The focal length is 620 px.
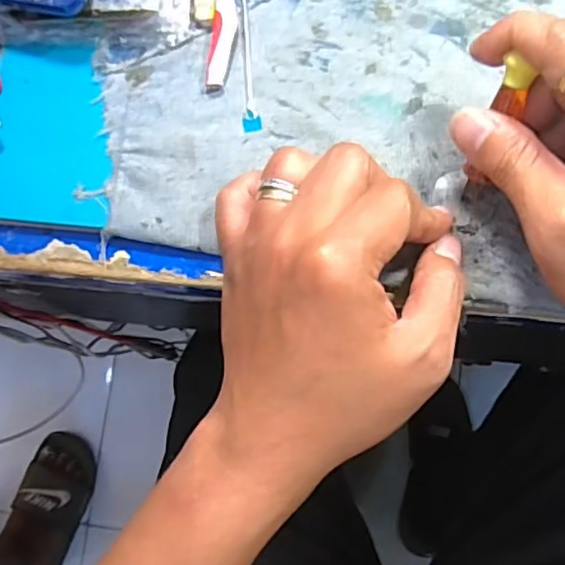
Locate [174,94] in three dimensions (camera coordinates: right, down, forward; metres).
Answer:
(-0.051, -0.090, 0.306)

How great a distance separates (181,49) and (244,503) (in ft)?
0.704

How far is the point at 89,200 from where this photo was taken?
0.302 meters

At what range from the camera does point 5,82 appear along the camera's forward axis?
320mm

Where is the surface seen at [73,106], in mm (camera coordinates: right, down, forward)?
(-101, -85, 311)

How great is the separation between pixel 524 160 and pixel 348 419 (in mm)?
119

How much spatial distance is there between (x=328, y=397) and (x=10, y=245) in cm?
18.3

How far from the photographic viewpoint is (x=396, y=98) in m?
0.291

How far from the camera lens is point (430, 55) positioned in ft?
0.954

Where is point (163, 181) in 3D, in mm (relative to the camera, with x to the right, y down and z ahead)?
(-55, -47, 296)

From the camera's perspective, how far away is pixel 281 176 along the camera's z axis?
10.25 inches

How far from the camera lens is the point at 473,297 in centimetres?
26.8

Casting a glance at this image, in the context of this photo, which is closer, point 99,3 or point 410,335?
point 410,335

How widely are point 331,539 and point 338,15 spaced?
375mm

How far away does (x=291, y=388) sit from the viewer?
23.4cm

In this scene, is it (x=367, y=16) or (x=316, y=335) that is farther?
(x=367, y=16)

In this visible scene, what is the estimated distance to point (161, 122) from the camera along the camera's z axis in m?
0.303

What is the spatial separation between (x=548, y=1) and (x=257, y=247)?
0.183m

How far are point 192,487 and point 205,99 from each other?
17.9cm

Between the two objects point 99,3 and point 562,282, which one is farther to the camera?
point 99,3

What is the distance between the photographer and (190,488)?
0.250 metres
